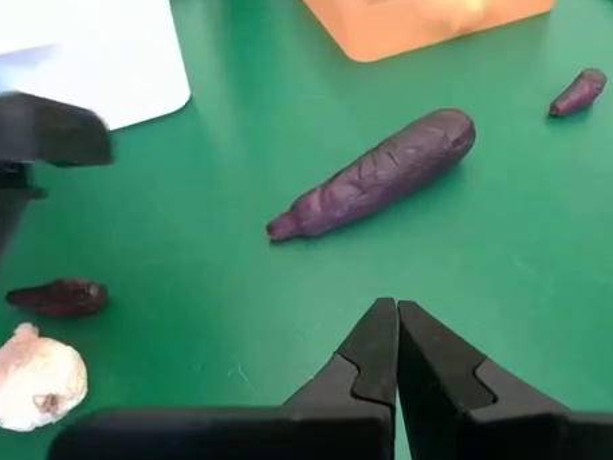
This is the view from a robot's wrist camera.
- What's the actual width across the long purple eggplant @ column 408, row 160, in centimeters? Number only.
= 4
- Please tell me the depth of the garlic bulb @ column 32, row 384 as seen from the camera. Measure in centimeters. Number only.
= 20
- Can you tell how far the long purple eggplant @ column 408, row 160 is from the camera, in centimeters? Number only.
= 28
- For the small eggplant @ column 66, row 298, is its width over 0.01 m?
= Yes
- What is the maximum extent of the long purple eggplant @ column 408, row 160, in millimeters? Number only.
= 156
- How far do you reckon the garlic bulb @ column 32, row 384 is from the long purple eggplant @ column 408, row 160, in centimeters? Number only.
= 24
